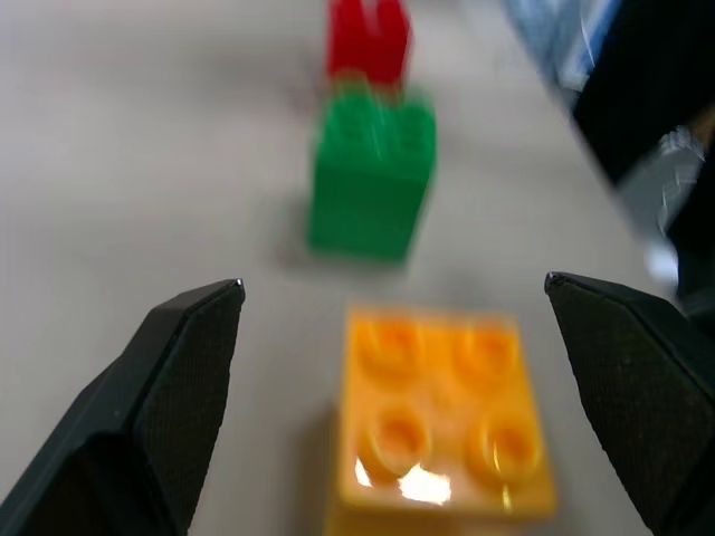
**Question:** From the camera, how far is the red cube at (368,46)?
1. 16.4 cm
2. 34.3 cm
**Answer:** 1

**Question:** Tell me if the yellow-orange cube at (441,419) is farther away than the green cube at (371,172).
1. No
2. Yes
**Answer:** 1

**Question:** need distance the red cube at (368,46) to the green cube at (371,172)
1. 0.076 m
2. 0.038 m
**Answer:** 1

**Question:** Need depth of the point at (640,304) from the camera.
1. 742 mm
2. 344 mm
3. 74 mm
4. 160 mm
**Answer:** 3

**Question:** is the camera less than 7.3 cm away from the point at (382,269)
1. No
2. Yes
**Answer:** 1

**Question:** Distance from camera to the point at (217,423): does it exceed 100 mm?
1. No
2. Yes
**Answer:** 1

